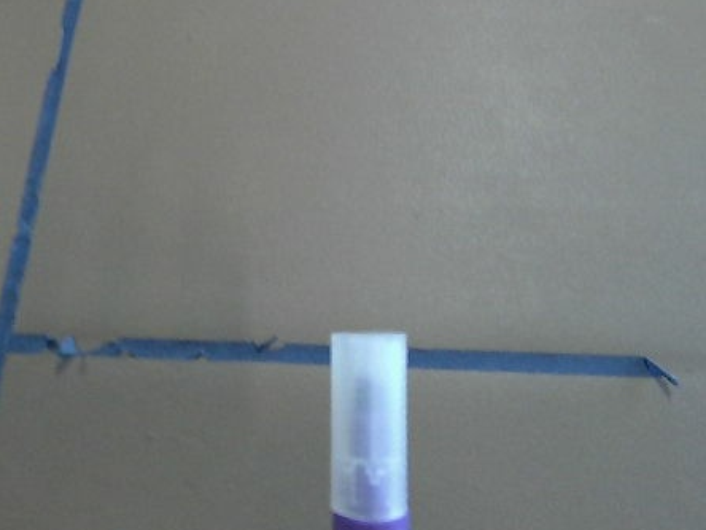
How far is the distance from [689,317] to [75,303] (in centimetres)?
29.6

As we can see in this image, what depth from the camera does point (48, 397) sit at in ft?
1.105

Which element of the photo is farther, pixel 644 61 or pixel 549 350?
pixel 644 61

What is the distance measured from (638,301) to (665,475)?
8.1 centimetres

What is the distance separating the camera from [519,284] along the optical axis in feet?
1.195

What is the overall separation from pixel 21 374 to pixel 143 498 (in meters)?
0.086

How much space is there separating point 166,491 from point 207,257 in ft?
0.377

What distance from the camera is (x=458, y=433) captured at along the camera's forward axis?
0.333 meters

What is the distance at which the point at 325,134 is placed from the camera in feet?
1.309

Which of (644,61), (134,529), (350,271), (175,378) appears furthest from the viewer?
(644,61)

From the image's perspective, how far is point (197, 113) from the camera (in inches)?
15.91

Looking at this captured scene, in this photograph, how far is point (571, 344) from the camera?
0.351 metres

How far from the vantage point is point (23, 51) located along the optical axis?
0.422 meters

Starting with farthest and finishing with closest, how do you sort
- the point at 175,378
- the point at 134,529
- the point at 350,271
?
the point at 350,271 > the point at 175,378 > the point at 134,529

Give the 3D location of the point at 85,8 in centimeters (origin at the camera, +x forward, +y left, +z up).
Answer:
(43.5, 16.1, 15.4)

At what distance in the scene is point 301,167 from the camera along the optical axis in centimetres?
39.0

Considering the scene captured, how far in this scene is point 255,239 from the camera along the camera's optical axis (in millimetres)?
372

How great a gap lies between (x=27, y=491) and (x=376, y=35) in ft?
0.990

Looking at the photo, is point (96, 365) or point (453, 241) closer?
point (96, 365)

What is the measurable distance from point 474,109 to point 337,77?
0.078 metres

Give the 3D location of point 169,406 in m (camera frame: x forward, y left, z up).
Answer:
(0.336, 0.085, -0.066)

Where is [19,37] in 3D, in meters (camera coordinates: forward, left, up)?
(0.426, 0.198, 0.135)

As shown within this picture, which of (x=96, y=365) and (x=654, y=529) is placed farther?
(x=96, y=365)
